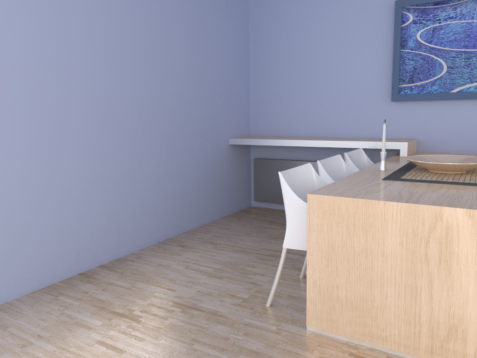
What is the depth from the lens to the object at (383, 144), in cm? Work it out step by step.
Edge pixels: (384, 118), (382, 170)
Actual size parallel to the image plane ≈ 35.1 cm
Apparent size = √((384 − 382)² + (170 − 118)²) = 52 px
Focal length ≈ 410 px
Depth = focal length × actual size / apparent size = 410 × 35.1 / 52 = 276.8 cm
